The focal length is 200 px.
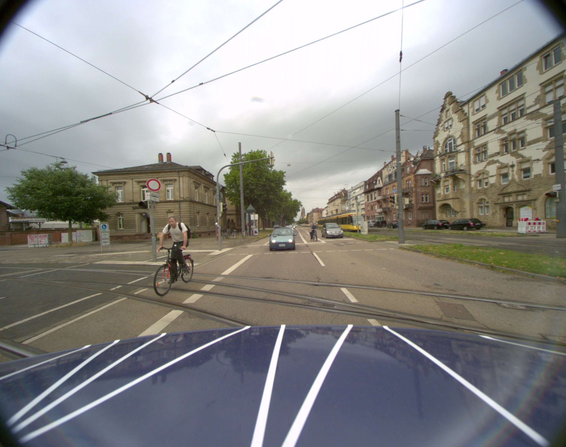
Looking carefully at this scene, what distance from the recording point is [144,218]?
2874cm

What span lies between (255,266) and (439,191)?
39597 millimetres

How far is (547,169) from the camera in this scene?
20.4 m

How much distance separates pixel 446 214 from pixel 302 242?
29.7 metres

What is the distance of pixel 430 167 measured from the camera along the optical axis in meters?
41.2

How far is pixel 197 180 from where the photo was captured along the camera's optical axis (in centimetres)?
3023

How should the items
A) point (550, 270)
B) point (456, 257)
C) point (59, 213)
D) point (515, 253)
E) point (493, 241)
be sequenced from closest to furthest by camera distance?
point (550, 270) → point (456, 257) → point (515, 253) → point (493, 241) → point (59, 213)

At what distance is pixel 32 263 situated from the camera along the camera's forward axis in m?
11.8

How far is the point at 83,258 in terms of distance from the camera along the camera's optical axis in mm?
13405

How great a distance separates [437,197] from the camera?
35.3m

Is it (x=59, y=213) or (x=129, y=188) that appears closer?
(x=59, y=213)

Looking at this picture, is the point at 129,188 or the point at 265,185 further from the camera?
the point at 265,185

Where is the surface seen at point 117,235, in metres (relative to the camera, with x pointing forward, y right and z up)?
(27.85, -23.34, -1.32)

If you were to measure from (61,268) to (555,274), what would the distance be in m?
18.3

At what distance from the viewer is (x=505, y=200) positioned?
24.6 metres

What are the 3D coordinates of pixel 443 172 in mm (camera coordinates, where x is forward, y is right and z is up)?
(32376, 25965, 8566)

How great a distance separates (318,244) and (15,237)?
40882mm

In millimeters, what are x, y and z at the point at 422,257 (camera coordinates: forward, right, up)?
(8731, 6075, -1407)

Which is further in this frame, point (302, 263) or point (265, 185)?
point (265, 185)

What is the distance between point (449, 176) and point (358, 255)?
31.4 metres

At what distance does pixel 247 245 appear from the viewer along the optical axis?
17.8m

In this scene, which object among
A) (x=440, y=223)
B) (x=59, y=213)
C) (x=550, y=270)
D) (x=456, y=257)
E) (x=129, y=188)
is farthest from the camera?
(x=440, y=223)

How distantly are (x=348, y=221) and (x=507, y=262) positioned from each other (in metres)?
24.5
